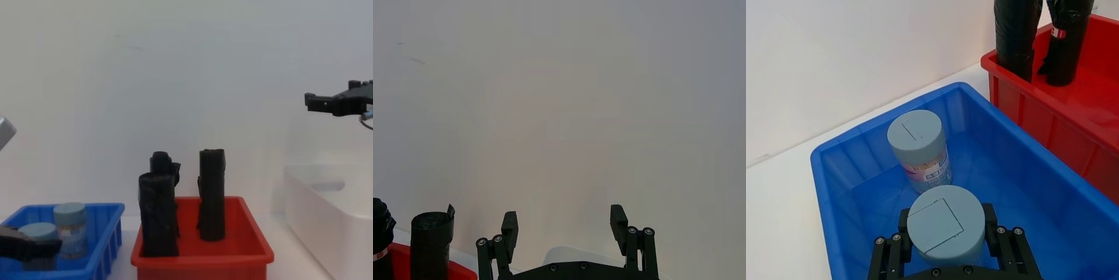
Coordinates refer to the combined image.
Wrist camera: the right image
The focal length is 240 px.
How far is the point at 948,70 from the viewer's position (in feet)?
1.285

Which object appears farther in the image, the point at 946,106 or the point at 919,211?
the point at 946,106

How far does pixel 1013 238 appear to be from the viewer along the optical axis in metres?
0.155

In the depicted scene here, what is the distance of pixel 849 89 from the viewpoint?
0.331 m

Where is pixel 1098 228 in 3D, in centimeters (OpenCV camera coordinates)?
(11.2, 6.0, 16.1)

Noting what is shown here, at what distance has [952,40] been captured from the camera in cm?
36.4

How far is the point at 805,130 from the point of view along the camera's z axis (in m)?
0.335

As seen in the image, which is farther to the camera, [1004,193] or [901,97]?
[901,97]

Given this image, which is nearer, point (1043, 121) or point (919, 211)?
point (919, 211)

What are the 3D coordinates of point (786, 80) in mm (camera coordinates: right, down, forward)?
(-173, -70, 287)

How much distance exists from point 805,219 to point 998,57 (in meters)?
0.280

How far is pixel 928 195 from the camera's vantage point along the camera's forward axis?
177 mm

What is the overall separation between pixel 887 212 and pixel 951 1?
28.5 centimetres

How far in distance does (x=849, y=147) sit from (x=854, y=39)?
0.143m

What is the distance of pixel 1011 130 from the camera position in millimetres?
208

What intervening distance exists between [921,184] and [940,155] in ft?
0.137

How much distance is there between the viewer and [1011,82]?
10.14 inches
